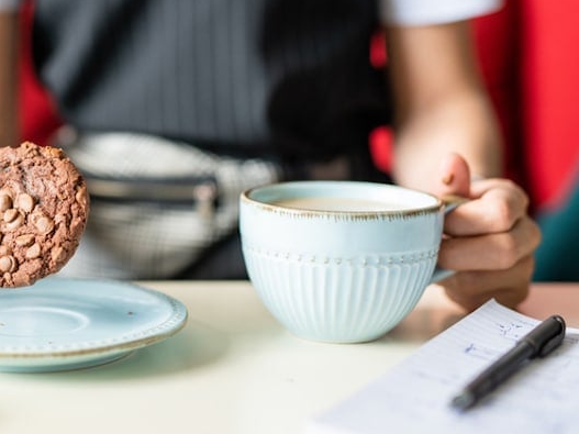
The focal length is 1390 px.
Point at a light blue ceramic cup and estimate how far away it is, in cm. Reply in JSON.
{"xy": [341, 256], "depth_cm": 68.3}
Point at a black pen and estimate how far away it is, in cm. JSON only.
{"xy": [513, 360], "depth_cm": 63.3}
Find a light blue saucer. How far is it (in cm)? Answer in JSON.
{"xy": [31, 321], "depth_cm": 70.3}
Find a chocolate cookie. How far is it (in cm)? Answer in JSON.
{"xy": [22, 215], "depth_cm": 69.6}
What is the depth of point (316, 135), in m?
1.00
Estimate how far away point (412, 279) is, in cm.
69.9
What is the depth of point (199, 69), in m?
0.97
